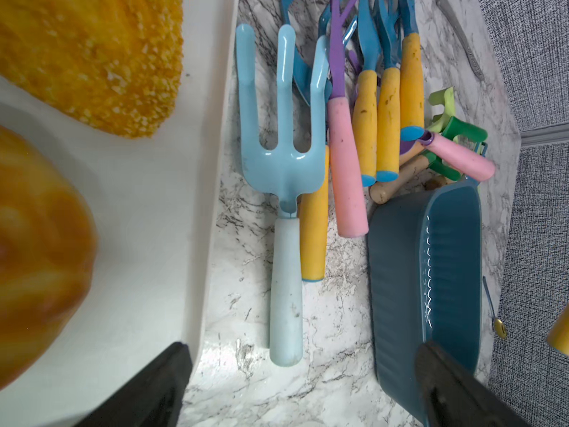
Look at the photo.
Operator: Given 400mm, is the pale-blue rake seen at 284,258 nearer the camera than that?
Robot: yep
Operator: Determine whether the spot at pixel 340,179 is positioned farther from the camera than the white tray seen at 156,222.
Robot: yep
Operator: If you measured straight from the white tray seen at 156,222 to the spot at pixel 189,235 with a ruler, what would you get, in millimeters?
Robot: 19mm
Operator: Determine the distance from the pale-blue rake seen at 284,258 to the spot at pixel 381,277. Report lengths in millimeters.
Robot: 129mm
